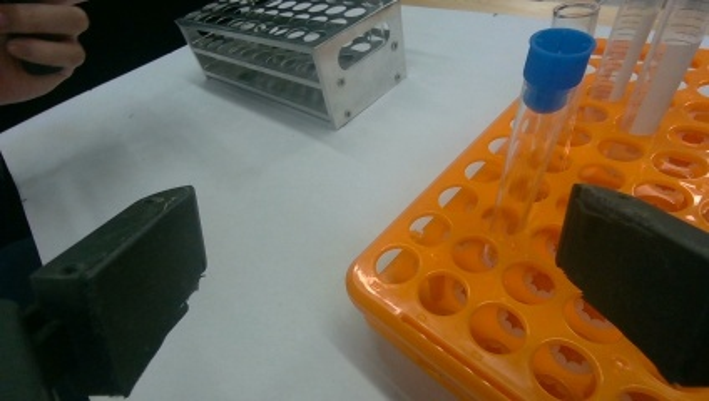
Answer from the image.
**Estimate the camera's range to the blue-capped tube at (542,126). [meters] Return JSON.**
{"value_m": 0.111}

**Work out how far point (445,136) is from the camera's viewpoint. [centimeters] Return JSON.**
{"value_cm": 28.2}

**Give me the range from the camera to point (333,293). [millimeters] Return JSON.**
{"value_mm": 204}

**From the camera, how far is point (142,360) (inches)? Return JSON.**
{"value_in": 2.6}

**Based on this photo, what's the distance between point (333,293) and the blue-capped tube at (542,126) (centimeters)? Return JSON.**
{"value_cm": 13.8}

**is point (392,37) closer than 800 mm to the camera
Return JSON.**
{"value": true}

